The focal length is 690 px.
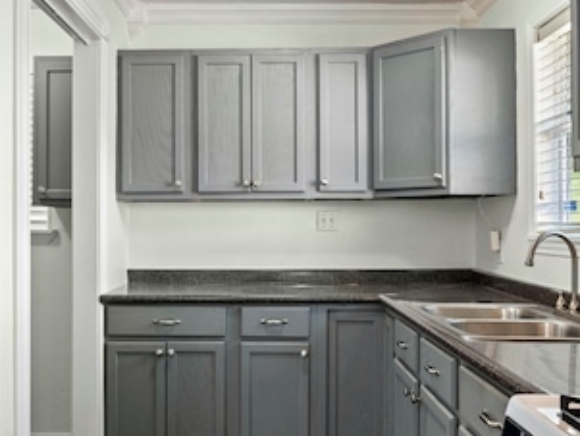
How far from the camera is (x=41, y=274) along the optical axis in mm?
3837

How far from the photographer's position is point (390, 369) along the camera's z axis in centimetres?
308

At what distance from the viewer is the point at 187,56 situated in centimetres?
367

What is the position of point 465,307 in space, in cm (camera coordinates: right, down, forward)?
(72, 37, 287)

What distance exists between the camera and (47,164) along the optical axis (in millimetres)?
3614

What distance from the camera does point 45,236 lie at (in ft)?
12.6

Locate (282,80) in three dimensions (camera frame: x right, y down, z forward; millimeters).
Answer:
(-45, -725, 3694)

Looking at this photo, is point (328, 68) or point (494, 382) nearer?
point (494, 382)

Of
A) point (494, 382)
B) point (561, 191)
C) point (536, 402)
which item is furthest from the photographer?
point (561, 191)

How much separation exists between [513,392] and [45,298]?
3.02 meters

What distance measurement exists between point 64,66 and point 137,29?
486 mm

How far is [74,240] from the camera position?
126 inches

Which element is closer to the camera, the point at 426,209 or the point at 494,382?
the point at 494,382

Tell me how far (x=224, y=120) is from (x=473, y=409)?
2.27 meters

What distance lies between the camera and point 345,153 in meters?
3.69

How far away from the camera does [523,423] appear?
4.04ft

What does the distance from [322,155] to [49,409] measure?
2116 mm

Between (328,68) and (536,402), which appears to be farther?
(328,68)

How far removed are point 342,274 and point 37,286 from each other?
173cm

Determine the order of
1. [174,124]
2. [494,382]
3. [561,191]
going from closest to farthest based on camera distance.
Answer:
[494,382] < [561,191] < [174,124]

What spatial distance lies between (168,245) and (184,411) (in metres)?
1.04

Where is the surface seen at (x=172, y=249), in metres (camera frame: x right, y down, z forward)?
(-0.68, 0.19, 3.92)

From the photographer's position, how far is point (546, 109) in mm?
3107
